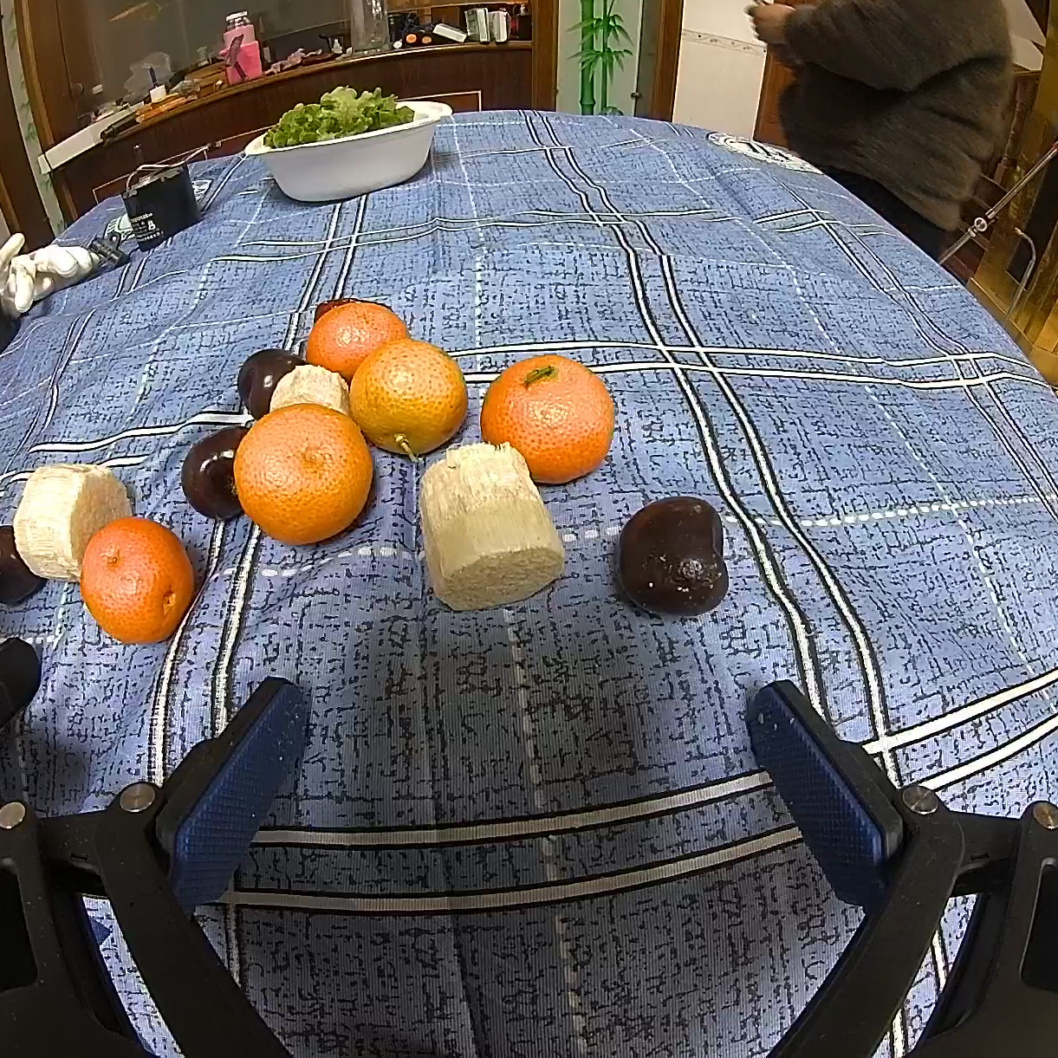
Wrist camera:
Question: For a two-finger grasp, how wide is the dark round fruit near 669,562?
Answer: 1.0 inches

